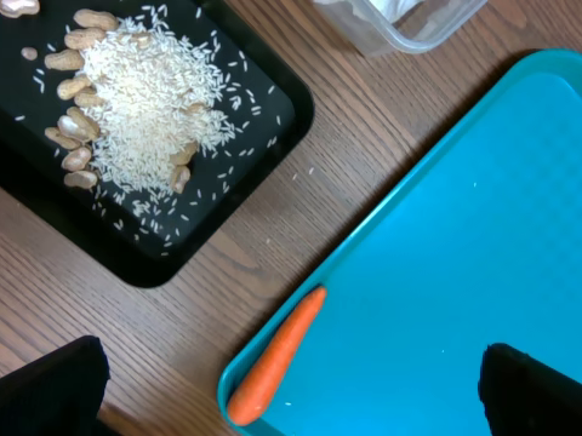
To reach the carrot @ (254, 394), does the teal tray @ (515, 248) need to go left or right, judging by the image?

left

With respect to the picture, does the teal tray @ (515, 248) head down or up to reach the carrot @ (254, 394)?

down

